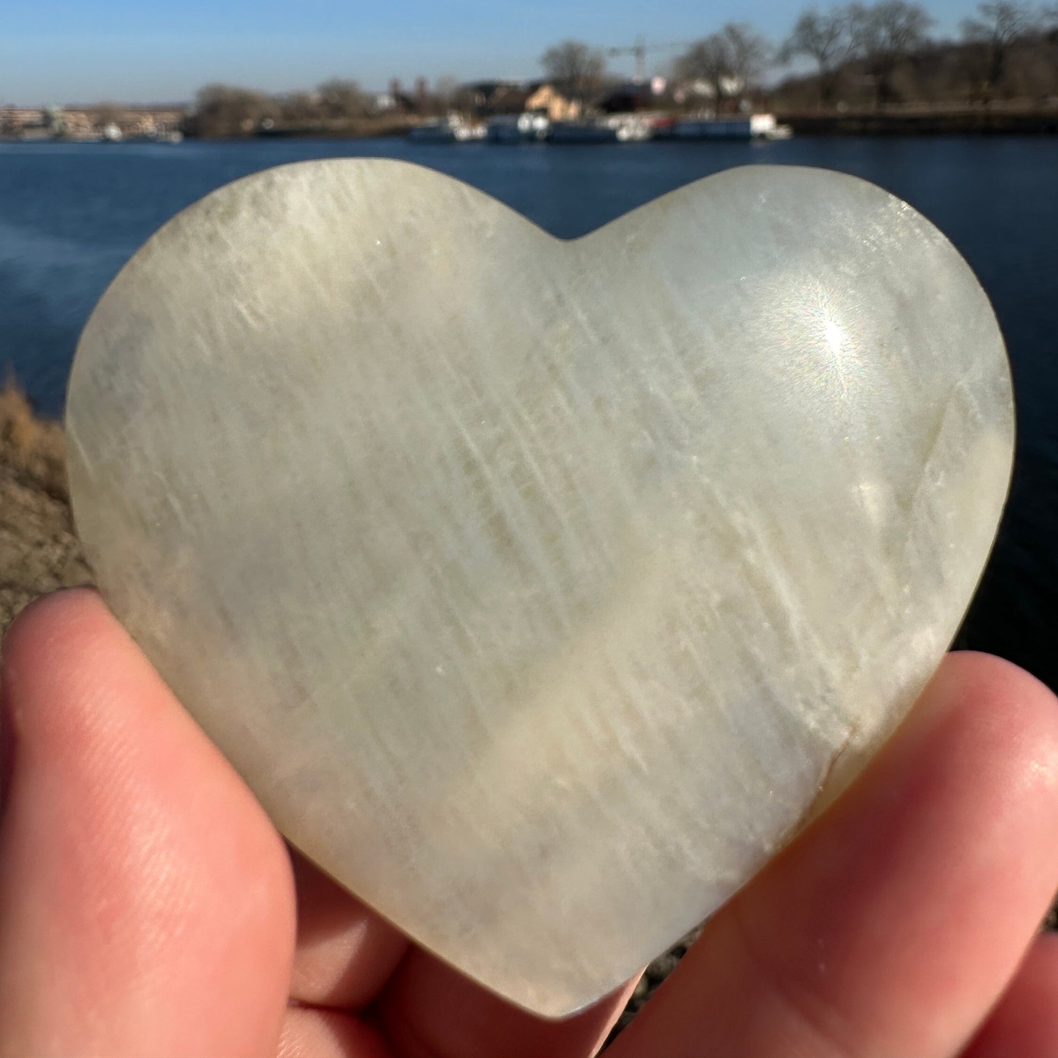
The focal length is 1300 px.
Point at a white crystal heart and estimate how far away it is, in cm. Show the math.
Pixel: (544, 528)
Opposite edges: (80, 522), (988, 541)
Apparent span = √((988 - 80)² + (541 - 522)²) = 908 px
Actual span ≈ 6.9 cm
Depth = focal length · actual span / apparent span = 1300 · 6.9 / 908 = 9.9 cm
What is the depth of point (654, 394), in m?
0.098
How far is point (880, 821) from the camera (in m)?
0.095
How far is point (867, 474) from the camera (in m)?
0.098
